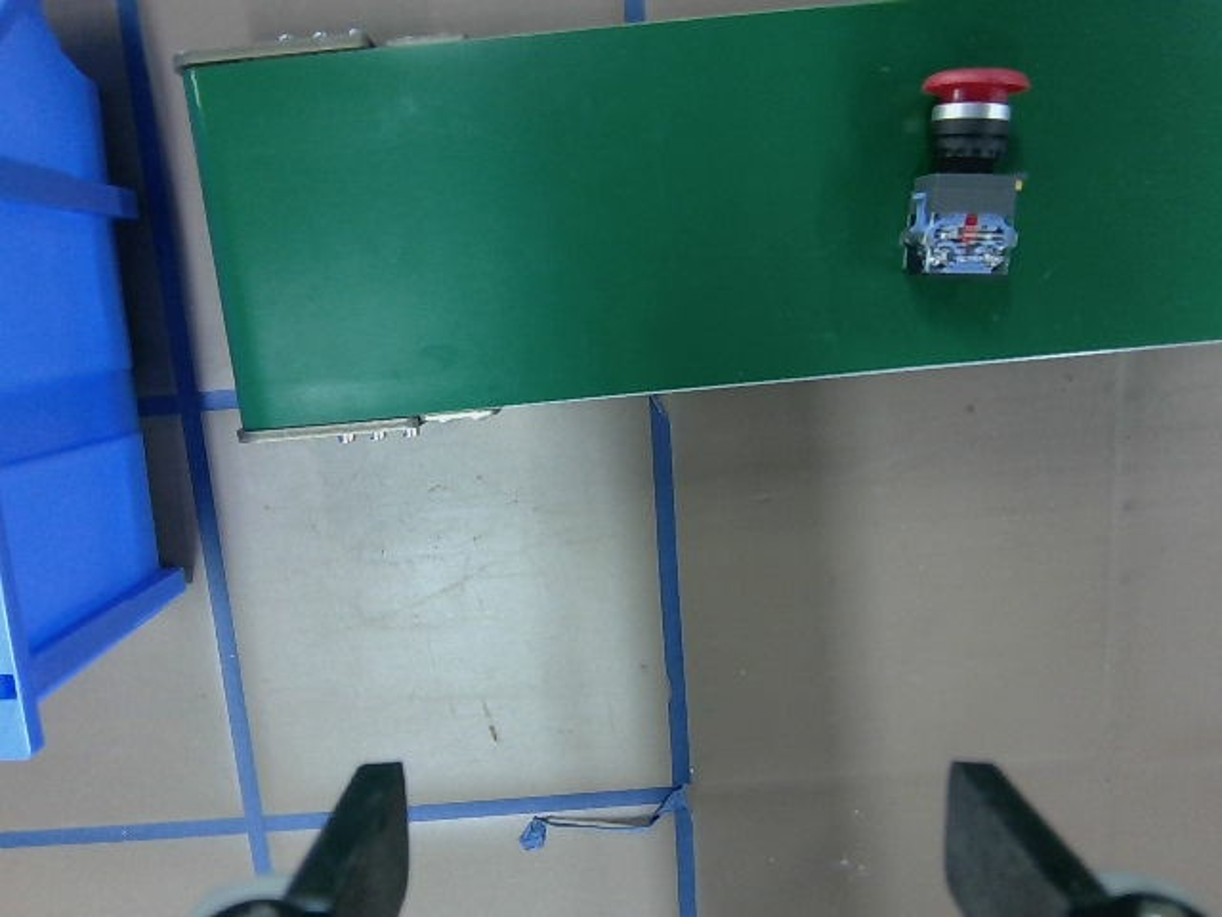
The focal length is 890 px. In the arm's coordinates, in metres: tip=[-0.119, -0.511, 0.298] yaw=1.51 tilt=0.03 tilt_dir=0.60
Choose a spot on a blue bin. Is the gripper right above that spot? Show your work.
Blue bin: pixel (83, 577)
Going straight down, the gripper lands at: (633, 491)
Gap right in the picture: about -0.247 m
Gap up in the picture: about -0.020 m
Picture right, in the arm's axes = (cos(yaw), sin(yaw)) = (cos(1.51), sin(1.51)) = (0.061, 0.998)
Picture up, in the arm's axes = (-sin(yaw), cos(yaw)) = (-0.998, 0.061)
Move = gap right * picture right + gap up * picture up = -0.247 * (0.061, 0.998) + (-0.020) * (-0.998, 0.061) = (0.005, -0.248) m
New position = tip + move = (-0.119, -0.511) + (0.005, -0.248) = (-0.114, -0.759) m
Length of the move = sqrt(0.005^2 + (-0.248)^2) = 0.248 m
Lined up (within 0.02 m)? 0.248 >= 0.02, so no
